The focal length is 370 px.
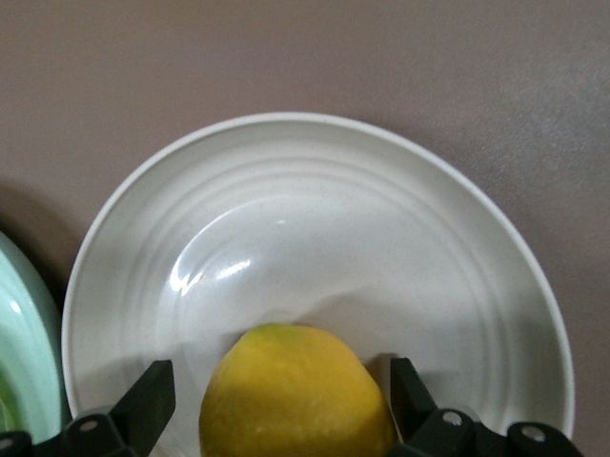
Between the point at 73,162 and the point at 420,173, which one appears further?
the point at 73,162

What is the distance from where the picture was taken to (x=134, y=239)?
6.00 inches

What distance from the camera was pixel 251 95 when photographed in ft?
0.499

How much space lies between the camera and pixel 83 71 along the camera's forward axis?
0.554 feet

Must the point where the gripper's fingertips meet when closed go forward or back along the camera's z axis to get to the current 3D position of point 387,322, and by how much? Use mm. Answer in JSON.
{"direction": "back", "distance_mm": 21}

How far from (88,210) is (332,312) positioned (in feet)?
0.411

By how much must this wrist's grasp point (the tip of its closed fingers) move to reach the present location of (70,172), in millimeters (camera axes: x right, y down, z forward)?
(-103, -87, 11)

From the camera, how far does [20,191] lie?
18.3 centimetres

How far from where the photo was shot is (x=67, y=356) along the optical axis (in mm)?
152

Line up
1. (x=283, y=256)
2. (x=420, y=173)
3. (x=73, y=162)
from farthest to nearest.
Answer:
1. (x=73, y=162)
2. (x=283, y=256)
3. (x=420, y=173)

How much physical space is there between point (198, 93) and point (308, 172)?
6.2 cm

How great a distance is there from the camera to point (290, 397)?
112 millimetres

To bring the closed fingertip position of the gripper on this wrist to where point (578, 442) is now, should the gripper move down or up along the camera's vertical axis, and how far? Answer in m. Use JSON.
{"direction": "down", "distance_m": 0.019}

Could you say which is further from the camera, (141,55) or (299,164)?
(141,55)

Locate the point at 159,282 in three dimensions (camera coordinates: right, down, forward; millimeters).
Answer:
(-63, 22, 158)

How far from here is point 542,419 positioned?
0.399 ft

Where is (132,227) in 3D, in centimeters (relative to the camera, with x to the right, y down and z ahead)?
(-7.2, -0.1, 15.0)

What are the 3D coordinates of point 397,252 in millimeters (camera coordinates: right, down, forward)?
(34, 9, 139)

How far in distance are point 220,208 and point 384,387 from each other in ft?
0.317

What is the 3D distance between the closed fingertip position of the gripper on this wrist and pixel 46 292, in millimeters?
112

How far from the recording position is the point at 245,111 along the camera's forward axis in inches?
6.04

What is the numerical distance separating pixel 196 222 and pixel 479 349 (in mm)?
119

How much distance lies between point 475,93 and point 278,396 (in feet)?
0.409

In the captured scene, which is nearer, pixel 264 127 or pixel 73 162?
pixel 264 127

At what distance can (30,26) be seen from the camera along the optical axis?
0.568 ft

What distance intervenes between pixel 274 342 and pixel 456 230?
75 mm

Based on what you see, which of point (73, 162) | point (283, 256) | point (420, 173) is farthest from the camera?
point (73, 162)
